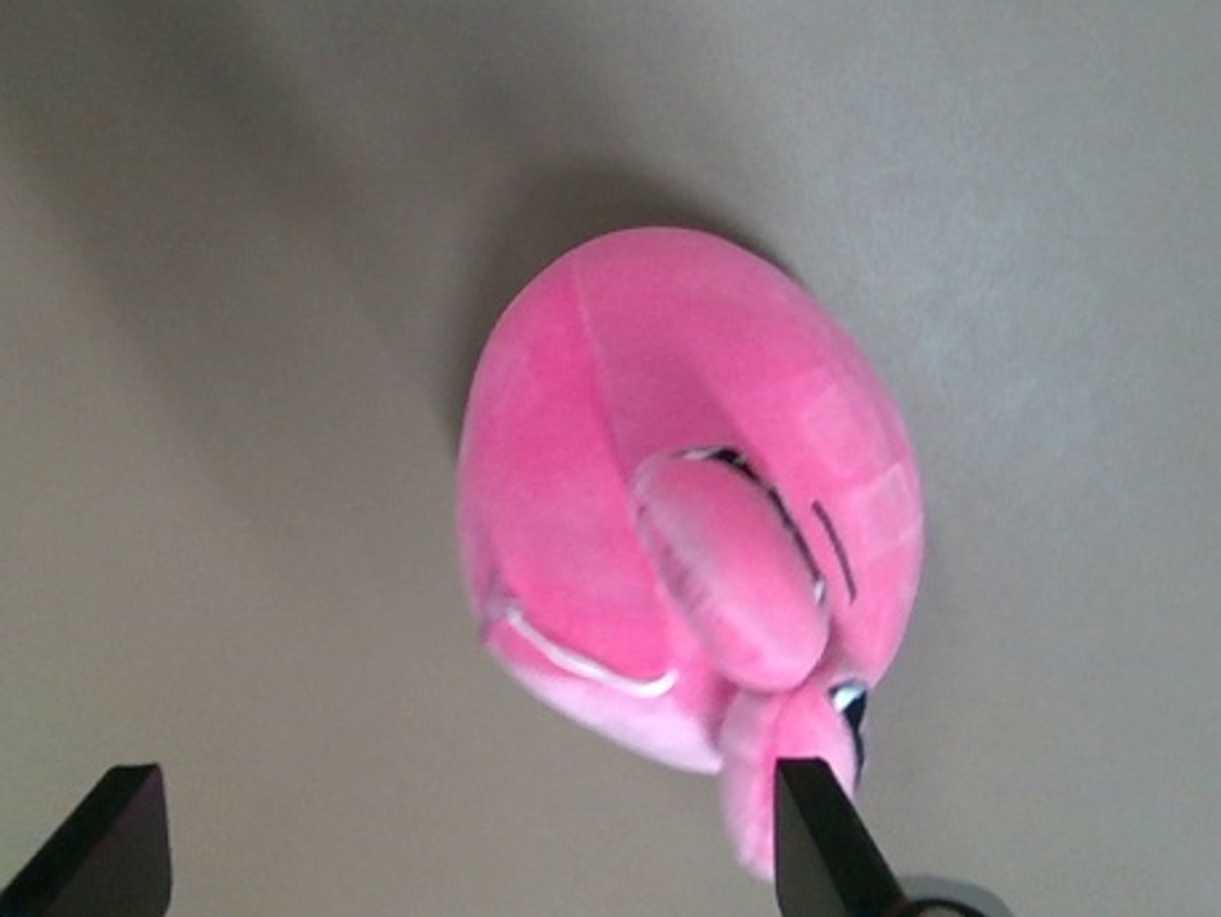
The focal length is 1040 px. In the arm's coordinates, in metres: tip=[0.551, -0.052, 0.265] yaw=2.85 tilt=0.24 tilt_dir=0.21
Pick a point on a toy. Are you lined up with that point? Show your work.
Toy: pixel (681, 531)
Spot straight below the gripper: (595, 509)
Offset right in the image ≈ 0.027 m
Offset up in the image ≈ 0.012 m (measured in the arm's xy plane; from this camera angle, the point appears below the landing spot)
Image right, in the arm's axes = (cos(yaw), sin(yaw)) = (cos(2.85), sin(2.85)) = (-0.958, 0.287)
Image up, in the arm's axes = (-sin(yaw), cos(yaw)) = (-0.287, -0.958)
Move = offset right × image right + offset up × image up = 0.027 × (-0.958, 0.287) + 0.012 × (-0.287, -0.958) = (-0.029, -0.004) m
Target = tip + move = (0.551, -0.052) + (-0.029, -0.004) = (0.522, -0.056) m
Length of the move = √((-0.029)² + (-0.004)²) = 0.029 m
Lined up (within 0.02 m)? 0.029 ≥ 0.02, so no
